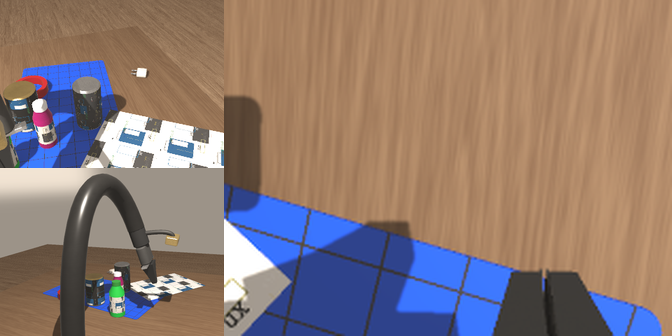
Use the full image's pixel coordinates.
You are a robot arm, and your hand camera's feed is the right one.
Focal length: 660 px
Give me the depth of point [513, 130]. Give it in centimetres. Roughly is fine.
approximately 26 centimetres
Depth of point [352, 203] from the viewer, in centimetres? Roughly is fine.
approximately 28 centimetres
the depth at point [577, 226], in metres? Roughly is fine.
approximately 0.26 metres
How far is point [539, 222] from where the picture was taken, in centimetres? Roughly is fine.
approximately 26 centimetres
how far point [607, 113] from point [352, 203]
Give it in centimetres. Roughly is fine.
approximately 11 centimetres
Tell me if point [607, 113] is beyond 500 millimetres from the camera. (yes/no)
no
